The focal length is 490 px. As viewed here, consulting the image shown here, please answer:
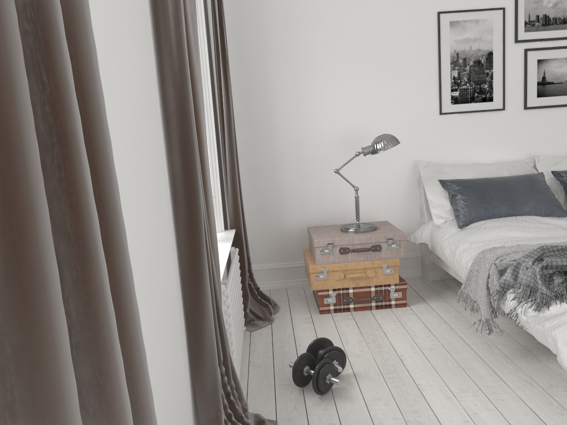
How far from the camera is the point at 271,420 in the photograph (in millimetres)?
2255

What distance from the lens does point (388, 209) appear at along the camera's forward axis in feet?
13.7

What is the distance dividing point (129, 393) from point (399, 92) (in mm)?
3866

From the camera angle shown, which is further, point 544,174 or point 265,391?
point 544,174

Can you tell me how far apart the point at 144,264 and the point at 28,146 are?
950mm

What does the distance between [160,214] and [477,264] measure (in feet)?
6.87

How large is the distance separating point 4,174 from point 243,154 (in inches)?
148

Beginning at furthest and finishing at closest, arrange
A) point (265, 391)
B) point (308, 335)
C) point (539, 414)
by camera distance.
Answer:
point (308, 335) → point (265, 391) → point (539, 414)

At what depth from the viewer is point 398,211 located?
4171mm

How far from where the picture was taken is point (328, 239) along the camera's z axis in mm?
3450

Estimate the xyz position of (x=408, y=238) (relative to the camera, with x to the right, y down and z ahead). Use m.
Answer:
(1.02, 0.21, 4.00)

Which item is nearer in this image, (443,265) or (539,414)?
(539,414)

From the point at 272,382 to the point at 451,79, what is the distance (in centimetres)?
282

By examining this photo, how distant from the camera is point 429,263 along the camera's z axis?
4.01 m

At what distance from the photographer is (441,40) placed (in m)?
3.96

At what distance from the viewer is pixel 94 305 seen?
43cm

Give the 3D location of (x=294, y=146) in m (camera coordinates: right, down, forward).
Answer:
(0.09, -0.54, 4.05)

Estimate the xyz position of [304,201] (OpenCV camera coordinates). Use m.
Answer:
(0.17, -0.10, 4.12)

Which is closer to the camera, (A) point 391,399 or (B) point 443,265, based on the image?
(A) point 391,399

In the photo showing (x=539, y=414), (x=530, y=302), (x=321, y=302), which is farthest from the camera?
(x=321, y=302)

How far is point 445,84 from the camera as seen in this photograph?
4.01 metres

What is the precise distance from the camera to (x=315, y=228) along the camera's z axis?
386 cm

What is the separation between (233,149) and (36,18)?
3.00 m
